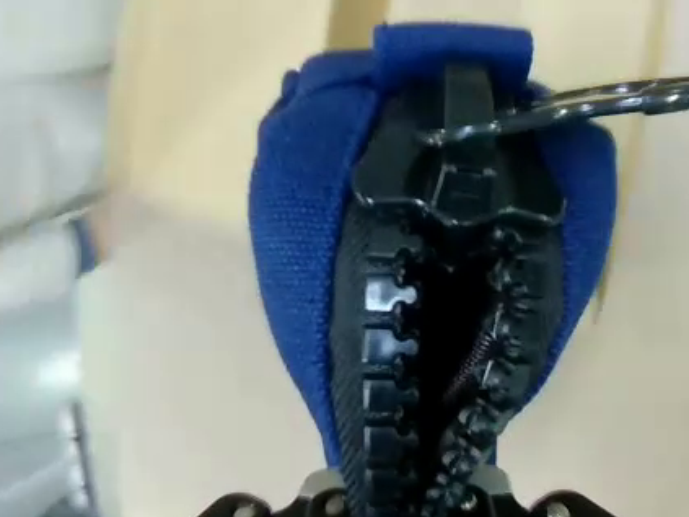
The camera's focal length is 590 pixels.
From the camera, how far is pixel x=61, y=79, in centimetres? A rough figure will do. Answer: 51cm
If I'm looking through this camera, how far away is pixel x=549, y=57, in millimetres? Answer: 352mm
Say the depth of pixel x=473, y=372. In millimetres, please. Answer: 92mm
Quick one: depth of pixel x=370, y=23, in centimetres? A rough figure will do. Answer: 37cm
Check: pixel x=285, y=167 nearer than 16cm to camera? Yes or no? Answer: Yes
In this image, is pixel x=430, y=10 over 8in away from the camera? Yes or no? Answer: Yes
